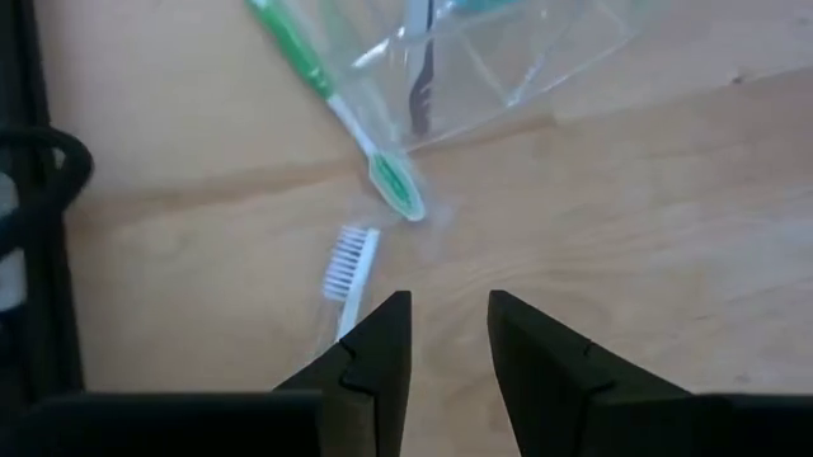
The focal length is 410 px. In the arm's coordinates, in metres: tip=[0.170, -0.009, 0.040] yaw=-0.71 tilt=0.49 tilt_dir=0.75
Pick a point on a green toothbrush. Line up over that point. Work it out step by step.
Green toothbrush: at (390, 177)
Spot straight below the gripper: (426, 298)
Offset right in the picture: about -0.015 m
Offset up in the picture: about 0.052 m
Picture right, in the arm's axes = (cos(yaw), sin(yaw)) = (cos(-0.71), sin(-0.71)) = (0.758, -0.652)
Picture up, in the arm's axes = (-sin(yaw), cos(yaw)) = (0.652, 0.758)
Move = offset right * picture right + offset up * picture up = -0.015 * (0.758, -0.652) + 0.052 * (0.652, 0.758) = (0.023, 0.049) m
Target = tip + move = (0.170, -0.009) + (0.023, 0.049) = (0.193, 0.040) m
Distance to move = sqrt(0.023^2 + 0.049^2) = 0.054 m
Lined up to begin with (within 0.02 m)? 0.054 >= 0.02, so no
